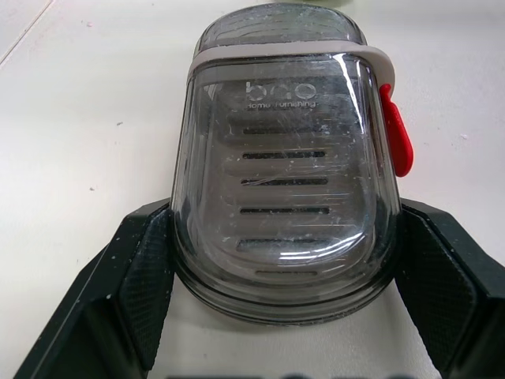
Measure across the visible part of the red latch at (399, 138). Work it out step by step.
Actual span ≈ 3.0 cm
Edges: (387, 84), (407, 174)
Span in pixels = √((407 - 387)² + (174 - 84)²) = 92 px
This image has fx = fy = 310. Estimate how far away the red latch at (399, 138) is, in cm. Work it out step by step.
Depth = focal length · actual span / span in pixels = 310 · 3.0 / 92 = 10.1 cm
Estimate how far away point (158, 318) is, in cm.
7.7
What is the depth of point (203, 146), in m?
0.089
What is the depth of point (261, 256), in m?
0.074
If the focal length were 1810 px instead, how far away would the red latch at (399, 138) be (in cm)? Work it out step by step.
Depth = focal length · actual span / span in pixels = 1810 · 3.0 / 92 = 59.0 cm
